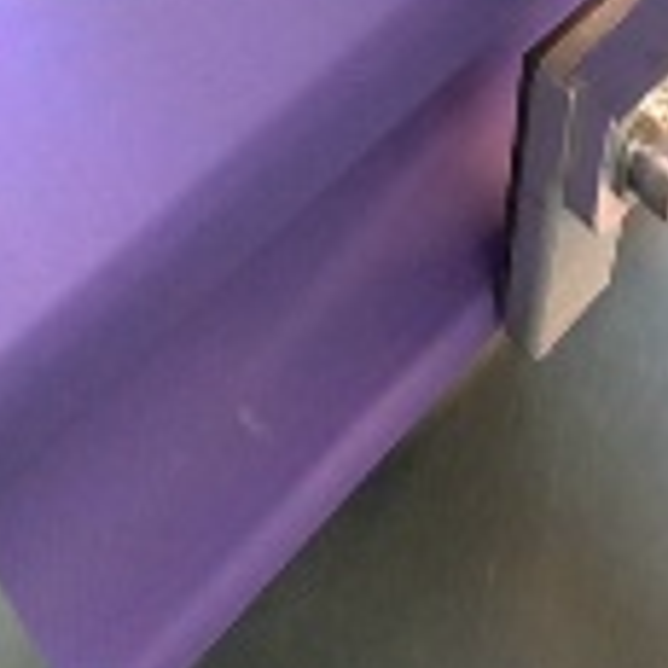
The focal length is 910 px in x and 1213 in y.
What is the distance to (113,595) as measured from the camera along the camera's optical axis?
0.114m

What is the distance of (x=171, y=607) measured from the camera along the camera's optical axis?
0.395ft

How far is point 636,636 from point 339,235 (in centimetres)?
7.1

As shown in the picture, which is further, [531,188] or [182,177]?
[531,188]

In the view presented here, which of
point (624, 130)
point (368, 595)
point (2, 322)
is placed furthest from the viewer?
point (368, 595)

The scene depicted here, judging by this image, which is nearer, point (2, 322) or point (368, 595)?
point (2, 322)

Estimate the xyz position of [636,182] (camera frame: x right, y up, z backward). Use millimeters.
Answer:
(41, 15, -121)

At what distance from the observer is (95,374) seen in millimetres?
88

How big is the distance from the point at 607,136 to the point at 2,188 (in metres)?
0.073

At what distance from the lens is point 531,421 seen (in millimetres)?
165

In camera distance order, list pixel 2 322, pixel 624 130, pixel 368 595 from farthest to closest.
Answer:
pixel 368 595
pixel 624 130
pixel 2 322

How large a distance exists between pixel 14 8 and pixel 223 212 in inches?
1.23

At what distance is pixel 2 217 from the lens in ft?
0.291

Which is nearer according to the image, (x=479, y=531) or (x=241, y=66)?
(x=241, y=66)

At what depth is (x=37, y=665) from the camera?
14.9cm

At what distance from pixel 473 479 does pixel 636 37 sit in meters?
0.067

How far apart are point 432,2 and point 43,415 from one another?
0.053 meters

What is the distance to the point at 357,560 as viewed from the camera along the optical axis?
0.154 meters

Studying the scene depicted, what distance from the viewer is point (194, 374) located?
0.366 feet

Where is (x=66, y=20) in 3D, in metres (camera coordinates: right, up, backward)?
(-0.029, 0.025, -0.101)

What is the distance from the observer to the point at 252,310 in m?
0.115

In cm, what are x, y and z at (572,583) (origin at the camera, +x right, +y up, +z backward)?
(4.0, -3.1, -14.9)

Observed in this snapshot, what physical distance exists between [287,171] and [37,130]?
0.082 ft
